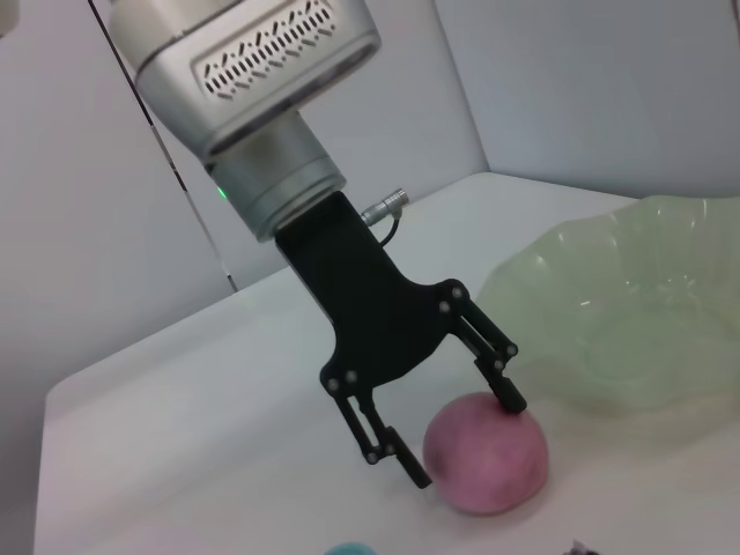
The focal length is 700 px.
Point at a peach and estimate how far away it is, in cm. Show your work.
Location: (491, 456)
Edges: (458, 397), (513, 508)
Size in the image = sqrt((513 - 458)^2 + (508 - 397)^2) = 124 px
Actual size ≈ 6.4 cm
Depth = focal length * actual size / size in the image = 700 * 6.4 / 124 = 36.1 cm
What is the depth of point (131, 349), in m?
0.799
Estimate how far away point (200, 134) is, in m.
0.288
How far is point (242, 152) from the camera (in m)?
0.322
